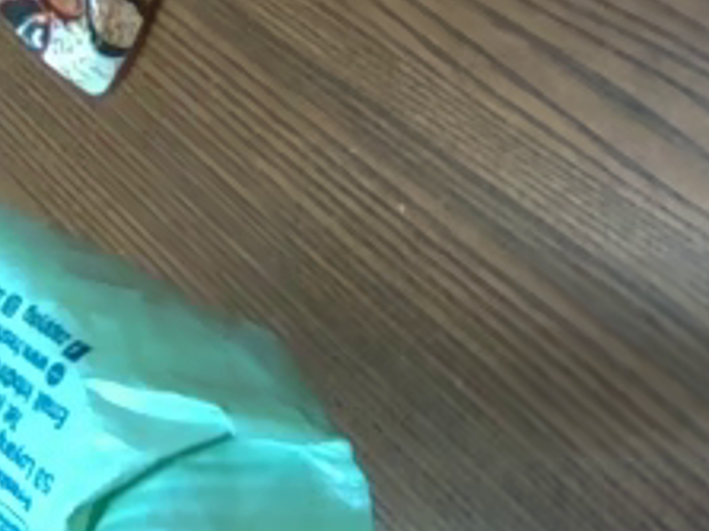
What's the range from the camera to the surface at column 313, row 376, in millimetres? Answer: 285 mm from the camera.
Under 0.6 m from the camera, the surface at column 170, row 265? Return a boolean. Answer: True
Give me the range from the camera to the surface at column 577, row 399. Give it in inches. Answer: That's 10.2 in.
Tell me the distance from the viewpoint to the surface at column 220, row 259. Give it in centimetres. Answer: I'd estimate 29.8 cm.
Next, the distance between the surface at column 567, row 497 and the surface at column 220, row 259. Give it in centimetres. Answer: approx 10.8 cm
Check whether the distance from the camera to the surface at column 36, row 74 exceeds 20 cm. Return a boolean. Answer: True
